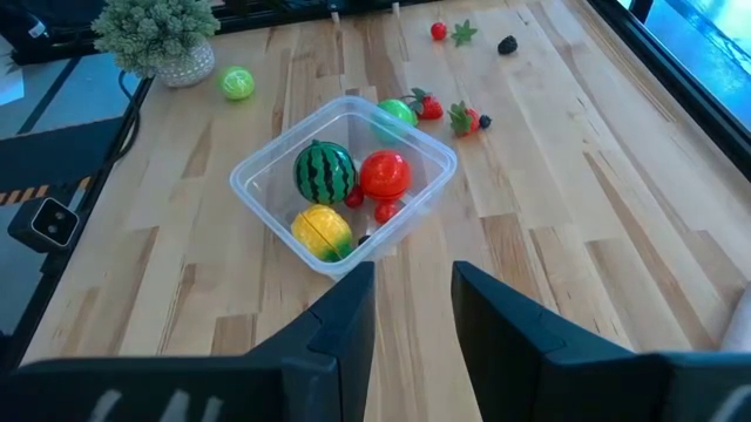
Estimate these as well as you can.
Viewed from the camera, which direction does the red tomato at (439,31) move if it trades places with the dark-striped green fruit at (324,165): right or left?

left

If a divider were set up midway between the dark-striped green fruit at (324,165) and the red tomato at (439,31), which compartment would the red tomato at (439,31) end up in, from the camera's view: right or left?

right

